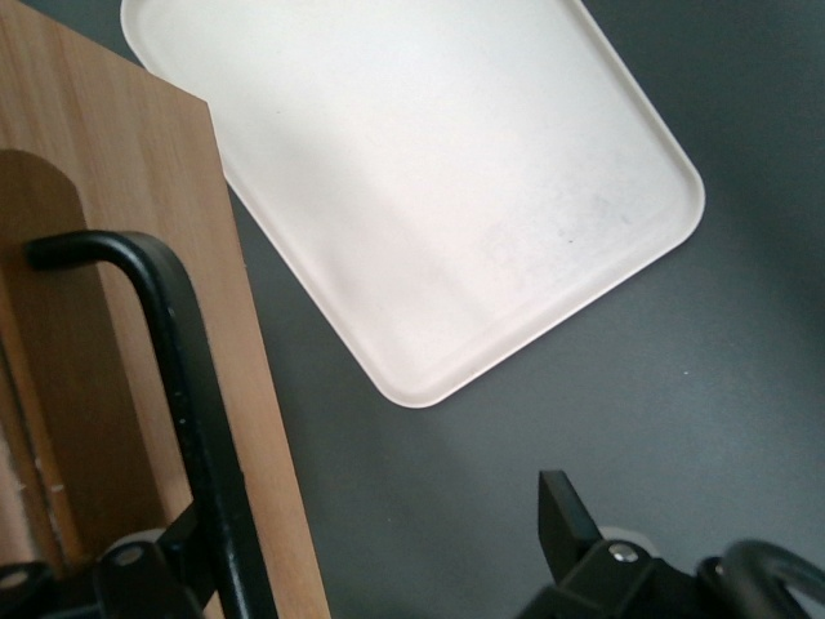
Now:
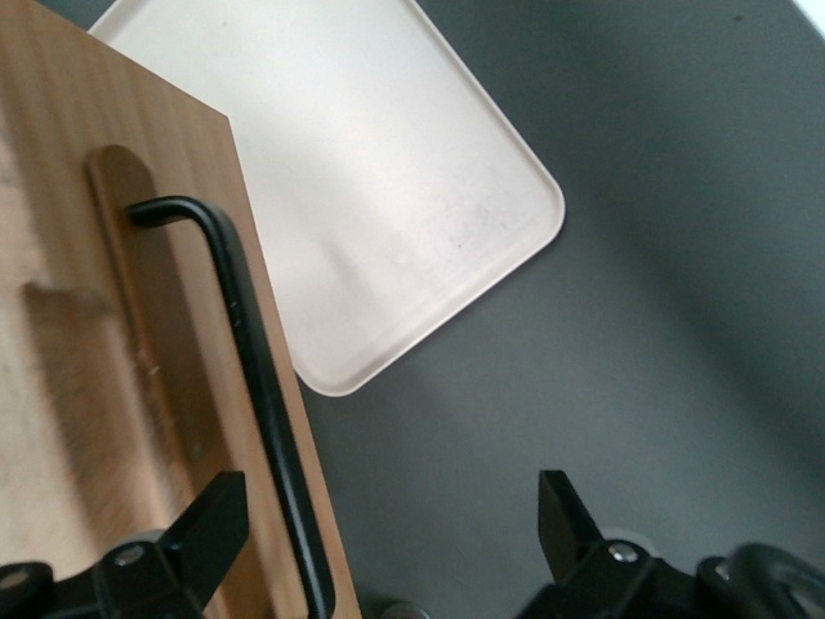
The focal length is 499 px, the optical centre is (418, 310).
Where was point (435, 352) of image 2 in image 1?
[532, 363]
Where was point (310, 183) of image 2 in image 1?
[396, 160]
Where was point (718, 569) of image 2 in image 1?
on the gripper
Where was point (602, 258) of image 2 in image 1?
[741, 263]
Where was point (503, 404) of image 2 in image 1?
[607, 425]
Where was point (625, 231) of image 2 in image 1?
[773, 232]
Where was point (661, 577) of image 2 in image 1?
on the gripper
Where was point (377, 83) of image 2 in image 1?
[484, 42]
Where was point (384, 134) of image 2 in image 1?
[490, 105]
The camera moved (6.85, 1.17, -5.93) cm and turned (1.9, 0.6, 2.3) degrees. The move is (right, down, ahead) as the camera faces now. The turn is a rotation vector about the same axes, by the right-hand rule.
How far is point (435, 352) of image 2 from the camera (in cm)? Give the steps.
Same point in image 1: (532, 363)
Lens distortion: small
With the camera's turn undone = (532, 363) rotated by (-1.9, -0.6, -2.3) degrees = (529, 375)
Parallax in x = 529 - 435 = 94 px
Pixels from centre = 529 - 418 = 111 px
Depth = (focal length * move right - pixels from centre * move ahead) / parallax = (499 * 6.85 - 111 * (-5.93)) / 94 = (3418.15 - (-658.23)) / 94 = 4076.38 / 94 = 43.4 cm
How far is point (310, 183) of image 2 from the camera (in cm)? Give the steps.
Same point in image 1: (396, 160)
Lens distortion: small
With the camera's turn undone = (396, 160) rotated by (-1.9, -0.6, -2.3) degrees = (385, 179)
Parallax in x = 385 - 310 = 75 px
Pixels from centre = 385 - 418 = -33 px
Depth = (focal length * move right - pixels from centre * move ahead) / parallax = (499 * 6.85 - (-33) * (-5.93)) / 75 = (3418.15 - 195.69) / 75 = 3222.46 / 75 = 43.0 cm
